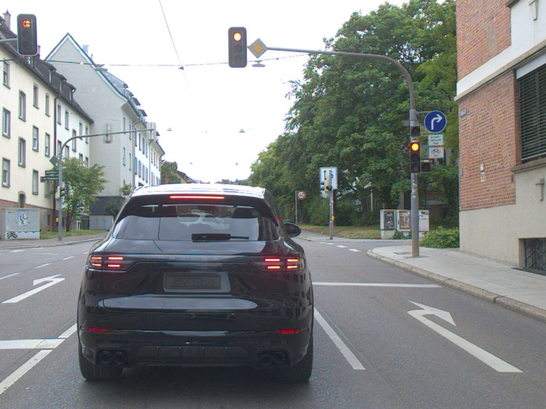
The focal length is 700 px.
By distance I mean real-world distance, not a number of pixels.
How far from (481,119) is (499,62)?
193cm

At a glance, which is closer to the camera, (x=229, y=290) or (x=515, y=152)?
(x=229, y=290)

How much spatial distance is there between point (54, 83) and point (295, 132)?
21014 mm

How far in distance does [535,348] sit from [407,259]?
10969 mm

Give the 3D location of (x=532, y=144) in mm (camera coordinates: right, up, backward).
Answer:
(5831, 1287, -15977)

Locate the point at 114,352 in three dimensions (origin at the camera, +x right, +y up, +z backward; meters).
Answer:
(-1.19, -1.06, -5.25)

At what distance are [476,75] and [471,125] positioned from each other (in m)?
1.31

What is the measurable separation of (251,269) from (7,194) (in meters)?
39.9

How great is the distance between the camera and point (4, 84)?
136ft

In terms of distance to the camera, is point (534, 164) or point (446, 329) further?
point (534, 164)

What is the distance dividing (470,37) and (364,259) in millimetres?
6561

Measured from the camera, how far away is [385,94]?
47.6 metres

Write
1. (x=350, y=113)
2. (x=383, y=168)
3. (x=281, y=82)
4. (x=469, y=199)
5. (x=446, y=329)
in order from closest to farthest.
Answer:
(x=446, y=329)
(x=469, y=199)
(x=383, y=168)
(x=350, y=113)
(x=281, y=82)

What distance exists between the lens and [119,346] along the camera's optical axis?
17.3ft

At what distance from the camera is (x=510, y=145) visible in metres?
16.8

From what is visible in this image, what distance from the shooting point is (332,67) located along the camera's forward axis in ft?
143

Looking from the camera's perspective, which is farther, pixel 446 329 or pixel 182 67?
pixel 182 67

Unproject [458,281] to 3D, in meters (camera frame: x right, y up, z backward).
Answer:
(3.57, -1.42, -13.69)

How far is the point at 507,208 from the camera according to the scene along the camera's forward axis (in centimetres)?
1686

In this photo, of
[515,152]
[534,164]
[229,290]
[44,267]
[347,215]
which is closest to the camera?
[229,290]

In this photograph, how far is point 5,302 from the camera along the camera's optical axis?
11.1m

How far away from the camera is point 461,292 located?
510 inches

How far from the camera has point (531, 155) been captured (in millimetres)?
16120
